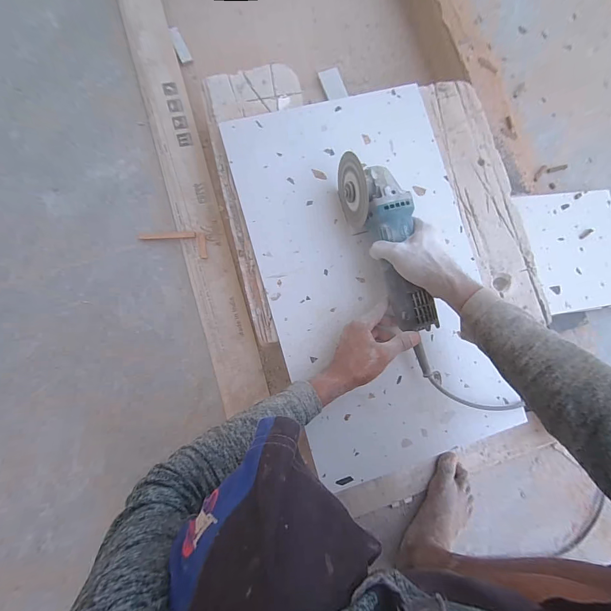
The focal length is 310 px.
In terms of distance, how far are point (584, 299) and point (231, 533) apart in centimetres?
76.6

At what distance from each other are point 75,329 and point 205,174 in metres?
0.364

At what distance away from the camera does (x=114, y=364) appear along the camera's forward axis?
1.785 feet

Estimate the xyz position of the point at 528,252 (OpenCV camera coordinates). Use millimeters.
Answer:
(389, -93, 534)

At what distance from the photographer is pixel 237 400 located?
0.554 m

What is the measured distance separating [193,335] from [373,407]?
13.26 inches

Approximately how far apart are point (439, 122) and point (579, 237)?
0.391 m

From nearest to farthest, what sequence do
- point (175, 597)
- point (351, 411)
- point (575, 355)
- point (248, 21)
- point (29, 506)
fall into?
point (175, 597) → point (575, 355) → point (351, 411) → point (29, 506) → point (248, 21)

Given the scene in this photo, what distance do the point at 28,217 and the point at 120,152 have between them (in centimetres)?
19.8

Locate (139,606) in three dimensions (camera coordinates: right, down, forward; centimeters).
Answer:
(-10.3, 18.6, 18.9)

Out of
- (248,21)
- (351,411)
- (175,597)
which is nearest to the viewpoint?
(175,597)

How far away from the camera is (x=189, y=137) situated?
0.582 meters

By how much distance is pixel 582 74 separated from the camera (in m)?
0.683

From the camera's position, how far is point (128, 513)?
11.23 inches

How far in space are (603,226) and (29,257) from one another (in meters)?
1.134

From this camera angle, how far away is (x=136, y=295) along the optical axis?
0.561 meters

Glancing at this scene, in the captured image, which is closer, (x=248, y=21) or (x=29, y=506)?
(x=29, y=506)

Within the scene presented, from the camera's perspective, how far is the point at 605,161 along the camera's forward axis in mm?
687

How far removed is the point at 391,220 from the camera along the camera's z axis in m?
0.422

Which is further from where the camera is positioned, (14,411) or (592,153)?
(592,153)

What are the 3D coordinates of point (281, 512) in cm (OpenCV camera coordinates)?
(-1.5, 12.8, 18.8)

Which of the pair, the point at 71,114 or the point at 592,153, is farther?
the point at 592,153

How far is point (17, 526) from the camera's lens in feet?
1.691
